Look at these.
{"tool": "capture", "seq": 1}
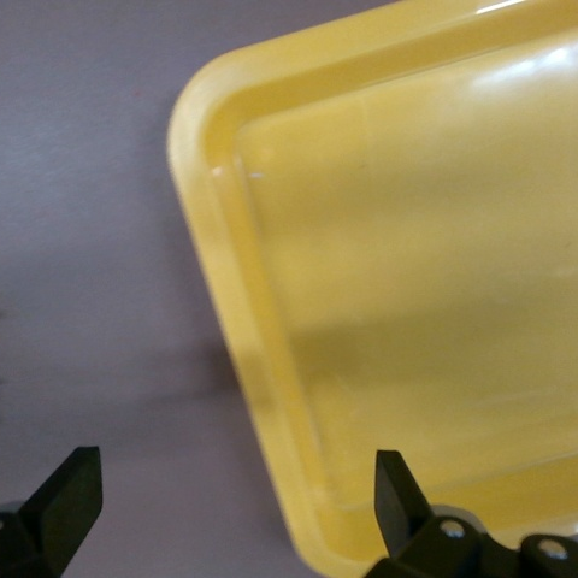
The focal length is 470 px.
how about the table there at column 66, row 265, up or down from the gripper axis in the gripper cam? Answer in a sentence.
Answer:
Go up to aim at the table there at column 66, row 265.
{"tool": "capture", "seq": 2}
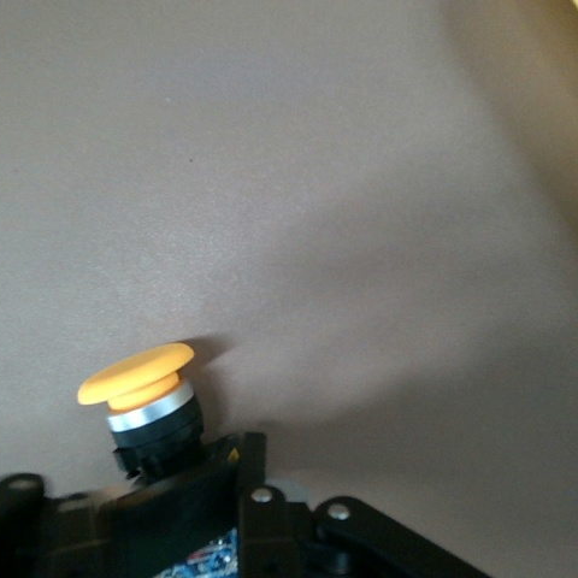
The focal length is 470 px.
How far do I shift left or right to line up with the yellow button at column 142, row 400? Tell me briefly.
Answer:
Roughly 32 mm left.
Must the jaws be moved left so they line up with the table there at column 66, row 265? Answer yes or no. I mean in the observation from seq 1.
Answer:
yes
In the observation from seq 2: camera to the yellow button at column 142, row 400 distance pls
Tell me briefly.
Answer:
153 mm, roughly.
